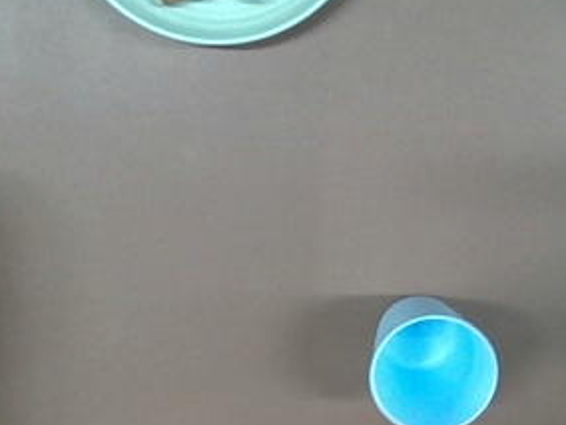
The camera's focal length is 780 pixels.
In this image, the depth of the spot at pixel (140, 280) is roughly five hundred forty-seven millimetres.
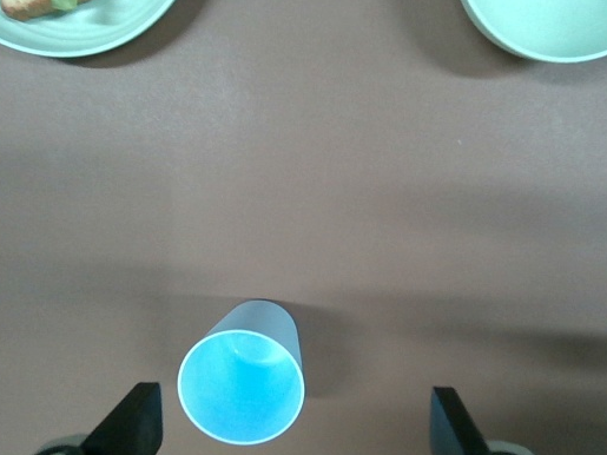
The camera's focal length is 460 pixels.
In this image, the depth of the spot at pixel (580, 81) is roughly three hundred nine millimetres.
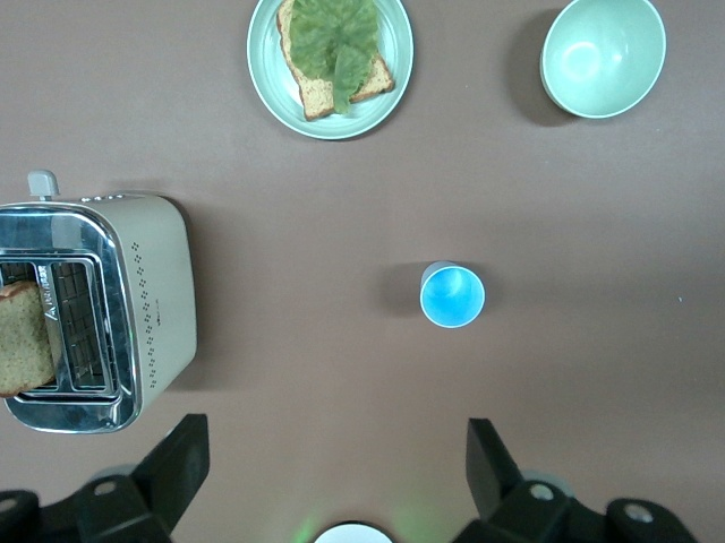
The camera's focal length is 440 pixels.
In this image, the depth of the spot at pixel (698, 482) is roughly six hundred seventy-five millimetres.
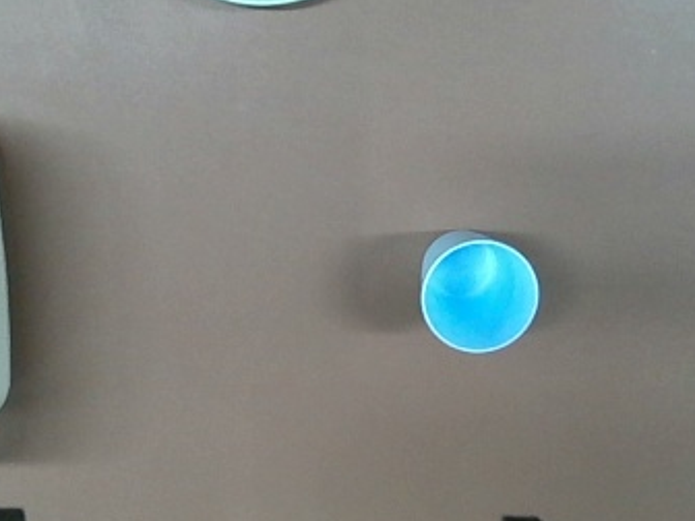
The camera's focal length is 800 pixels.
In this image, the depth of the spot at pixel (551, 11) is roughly five hundred seventy millimetres.
